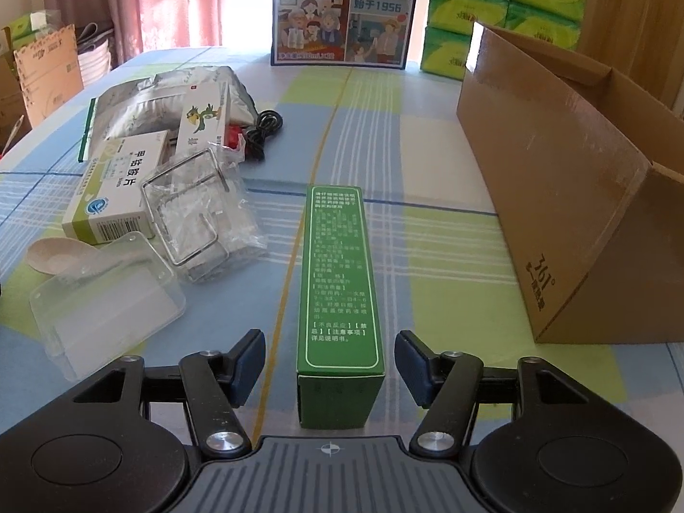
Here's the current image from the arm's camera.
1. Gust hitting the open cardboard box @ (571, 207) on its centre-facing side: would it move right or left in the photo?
right
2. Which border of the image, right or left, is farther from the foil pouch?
right
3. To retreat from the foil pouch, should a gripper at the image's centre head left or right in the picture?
right
